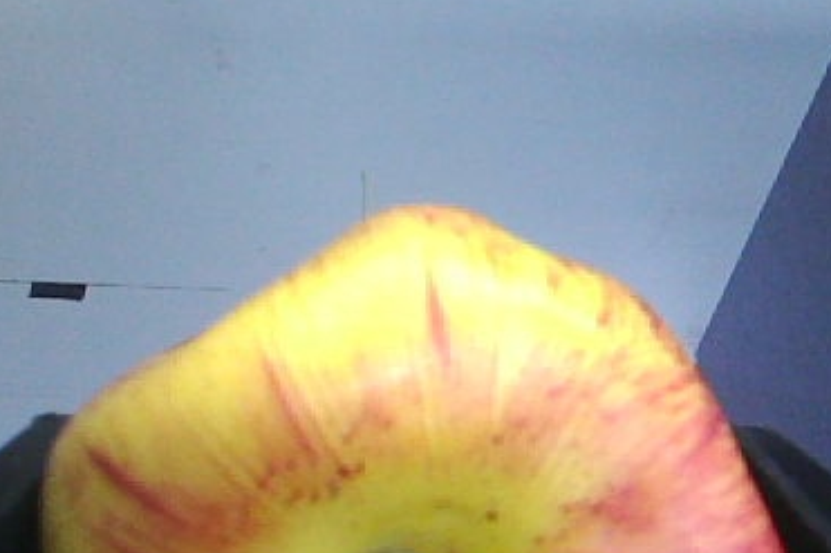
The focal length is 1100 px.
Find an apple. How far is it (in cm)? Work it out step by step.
Location: (422, 529)
Edge pixels: (43, 501), (760, 501)
Apparent size = 760 − 43 = 717 px
Actual size ≈ 6.4 cm
Depth = focal length × actual size ÷ apparent size = 1100 × 6.4 ÷ 717 = 9.8 cm
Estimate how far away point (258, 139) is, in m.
1.400
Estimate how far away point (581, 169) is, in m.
1.372
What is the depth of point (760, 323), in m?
0.983
